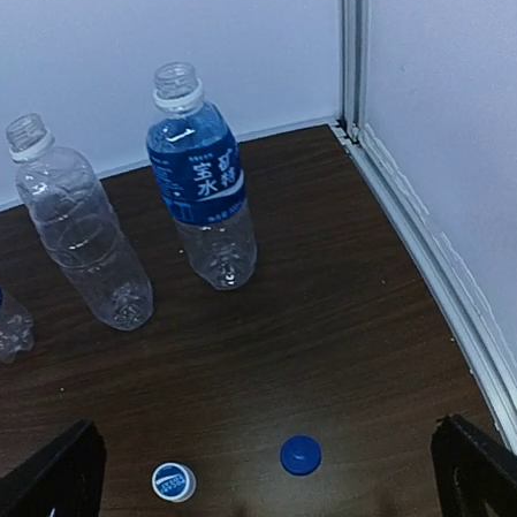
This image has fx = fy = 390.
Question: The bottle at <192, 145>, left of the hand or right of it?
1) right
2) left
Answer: 2) left

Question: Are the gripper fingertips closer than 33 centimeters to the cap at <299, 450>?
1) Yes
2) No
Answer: 1) Yes

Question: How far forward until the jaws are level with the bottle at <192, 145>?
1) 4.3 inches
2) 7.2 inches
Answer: 2) 7.2 inches

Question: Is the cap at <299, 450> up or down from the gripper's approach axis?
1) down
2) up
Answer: 1) down

